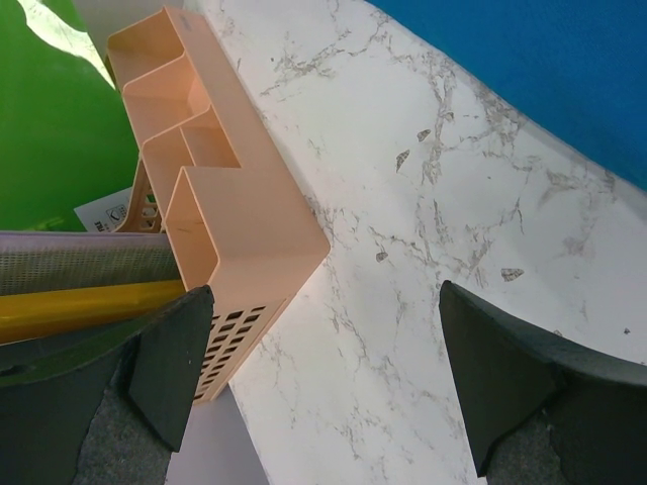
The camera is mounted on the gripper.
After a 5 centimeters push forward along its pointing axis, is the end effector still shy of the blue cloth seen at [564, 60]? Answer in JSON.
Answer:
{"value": true}
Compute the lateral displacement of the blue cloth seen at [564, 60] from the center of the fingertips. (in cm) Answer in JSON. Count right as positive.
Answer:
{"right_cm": 10}
